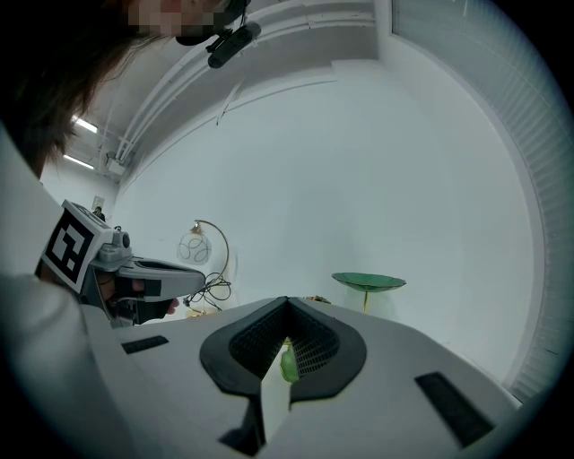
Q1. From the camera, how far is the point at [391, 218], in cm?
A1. The range from the camera to the point at [391, 218] is 38.8 cm.

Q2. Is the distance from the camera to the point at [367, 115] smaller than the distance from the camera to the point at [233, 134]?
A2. yes

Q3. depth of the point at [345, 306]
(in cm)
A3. Measured from the camera, the point at [345, 306] is 38.9 cm away.

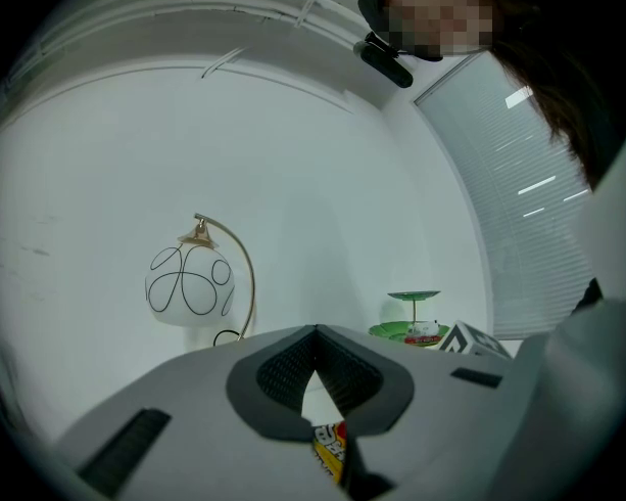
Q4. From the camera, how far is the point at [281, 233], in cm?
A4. The range from the camera to the point at [281, 233] is 42.4 cm.

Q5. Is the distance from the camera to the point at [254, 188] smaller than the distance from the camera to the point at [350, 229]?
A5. yes

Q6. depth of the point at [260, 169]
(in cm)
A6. Measured from the camera, the point at [260, 169] is 44.2 cm away.

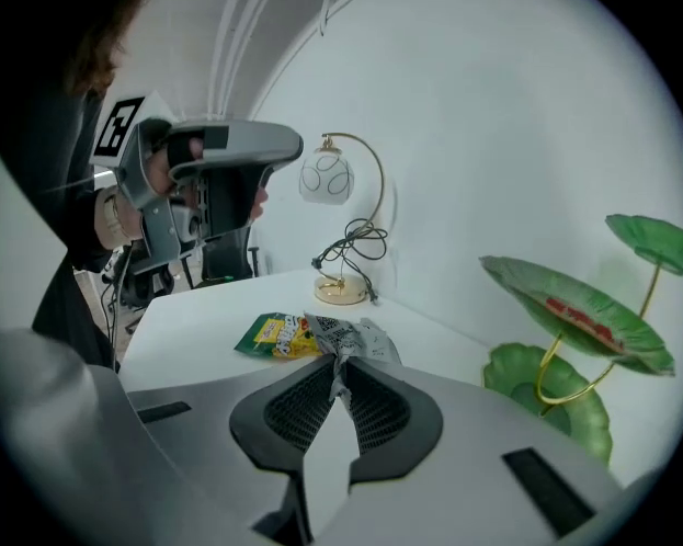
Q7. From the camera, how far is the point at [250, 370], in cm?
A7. The range from the camera to the point at [250, 370] is 21.1 cm.

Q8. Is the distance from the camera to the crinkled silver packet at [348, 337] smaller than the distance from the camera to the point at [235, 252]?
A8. yes

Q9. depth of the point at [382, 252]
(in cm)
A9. Measured from the camera, the point at [382, 252] is 44.2 cm away.

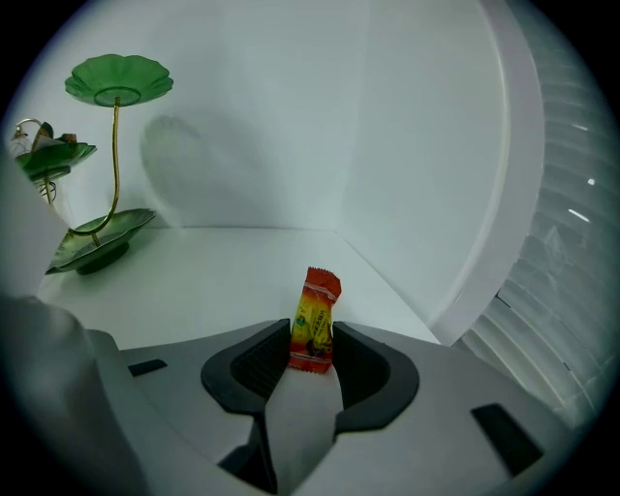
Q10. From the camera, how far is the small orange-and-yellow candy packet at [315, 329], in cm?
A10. The range from the camera to the small orange-and-yellow candy packet at [315, 329] is 10.3 cm.

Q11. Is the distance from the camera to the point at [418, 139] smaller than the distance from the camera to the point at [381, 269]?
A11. yes

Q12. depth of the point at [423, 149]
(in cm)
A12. Measured from the camera, the point at [423, 149] is 14.4 cm away.

